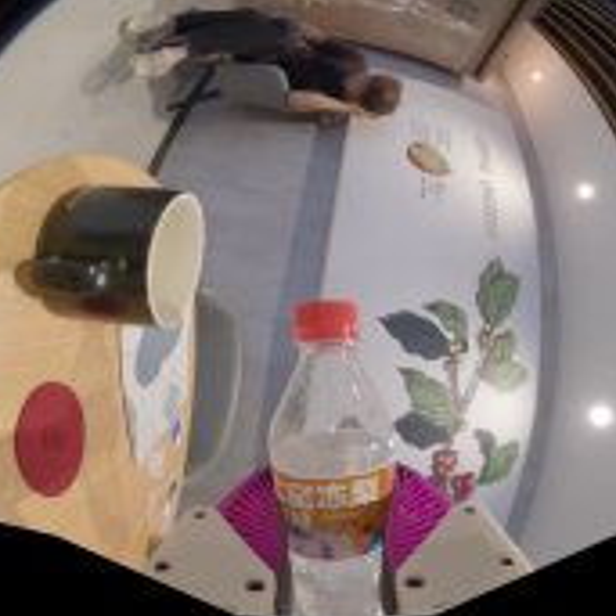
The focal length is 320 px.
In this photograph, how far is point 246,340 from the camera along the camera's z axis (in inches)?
51.97

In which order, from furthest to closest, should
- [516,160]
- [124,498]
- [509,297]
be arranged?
[516,160] → [509,297] → [124,498]

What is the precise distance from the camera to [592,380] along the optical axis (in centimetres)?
107.1

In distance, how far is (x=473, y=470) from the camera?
3.921 feet

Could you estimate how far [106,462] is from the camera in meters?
0.251

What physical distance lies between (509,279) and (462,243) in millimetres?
322

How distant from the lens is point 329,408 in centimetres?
11.9

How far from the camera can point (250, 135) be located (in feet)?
5.021

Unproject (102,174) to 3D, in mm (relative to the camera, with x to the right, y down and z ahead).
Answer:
(-168, -112, 195)

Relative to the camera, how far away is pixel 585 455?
96.0 cm

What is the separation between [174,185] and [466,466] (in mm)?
2011

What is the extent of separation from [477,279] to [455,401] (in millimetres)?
599

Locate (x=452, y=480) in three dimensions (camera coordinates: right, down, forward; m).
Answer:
(0.658, 0.789, 1.184)

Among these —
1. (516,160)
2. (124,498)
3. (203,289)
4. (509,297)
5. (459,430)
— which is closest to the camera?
(124,498)

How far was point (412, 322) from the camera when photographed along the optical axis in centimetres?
131.1

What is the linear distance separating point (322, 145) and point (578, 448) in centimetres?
210.0

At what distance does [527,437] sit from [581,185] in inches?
61.95

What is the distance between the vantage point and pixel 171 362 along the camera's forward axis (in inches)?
17.36

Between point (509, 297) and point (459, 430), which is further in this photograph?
point (509, 297)

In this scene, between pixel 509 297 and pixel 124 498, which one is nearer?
pixel 124 498

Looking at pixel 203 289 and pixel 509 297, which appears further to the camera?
pixel 509 297

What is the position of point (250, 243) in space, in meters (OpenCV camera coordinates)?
(-0.264, -0.298, 1.405)

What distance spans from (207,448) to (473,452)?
46.08 inches
